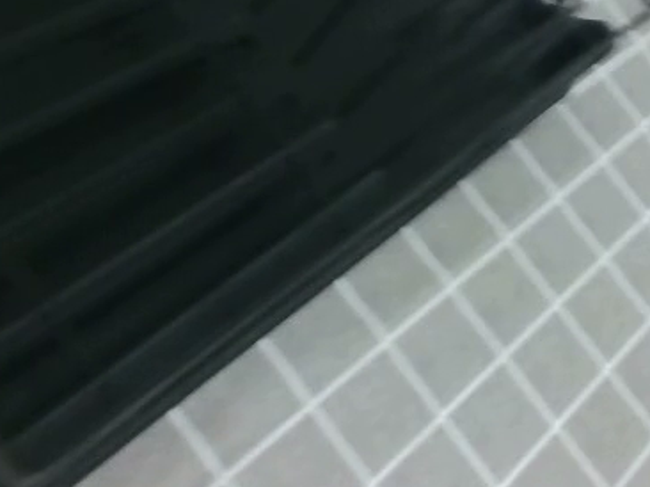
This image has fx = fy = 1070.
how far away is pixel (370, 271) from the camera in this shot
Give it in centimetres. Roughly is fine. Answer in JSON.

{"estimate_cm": 46}

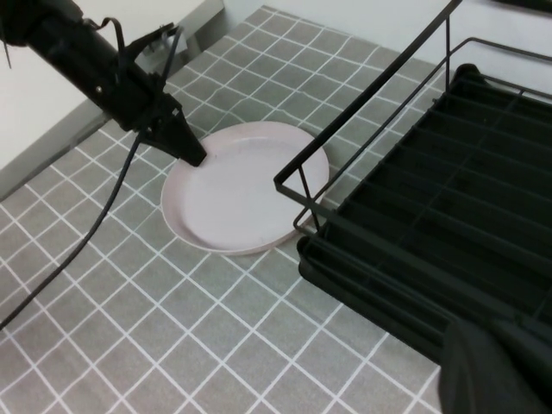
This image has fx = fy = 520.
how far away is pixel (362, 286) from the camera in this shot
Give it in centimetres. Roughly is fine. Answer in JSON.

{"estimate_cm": 44}

